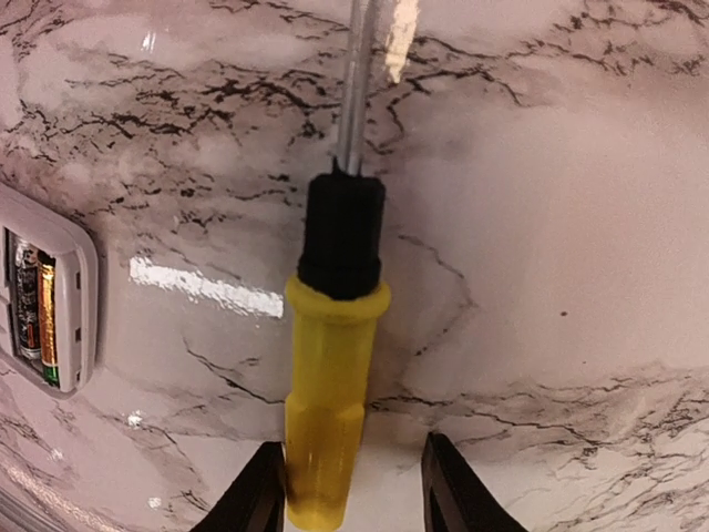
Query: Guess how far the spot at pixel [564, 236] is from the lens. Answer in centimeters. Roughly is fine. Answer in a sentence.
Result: The distance between the camera and the spot at pixel [564, 236] comes out to 7 centimetres.
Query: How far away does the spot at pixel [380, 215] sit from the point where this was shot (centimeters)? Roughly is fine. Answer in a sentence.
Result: Along the camera's viewing axis, the spot at pixel [380, 215] is 6 centimetres out.
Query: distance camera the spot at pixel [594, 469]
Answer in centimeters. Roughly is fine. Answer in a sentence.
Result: The z-distance from the camera to the spot at pixel [594, 469] is 9 centimetres.
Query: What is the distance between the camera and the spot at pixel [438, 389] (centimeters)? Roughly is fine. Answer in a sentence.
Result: The distance between the camera and the spot at pixel [438, 389] comes out to 9 centimetres.
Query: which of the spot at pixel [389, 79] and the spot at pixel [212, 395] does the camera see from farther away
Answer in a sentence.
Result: From the camera's viewpoint, the farther of the spot at pixel [389, 79] and the spot at pixel [212, 395] is the spot at pixel [212, 395].
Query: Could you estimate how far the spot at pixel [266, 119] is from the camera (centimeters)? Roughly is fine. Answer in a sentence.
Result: The distance from the camera to the spot at pixel [266, 119] is 7 centimetres.
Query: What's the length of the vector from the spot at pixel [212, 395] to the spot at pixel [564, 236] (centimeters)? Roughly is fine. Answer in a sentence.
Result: The segment joining the spot at pixel [212, 395] and the spot at pixel [564, 236] has a length of 10 centimetres.
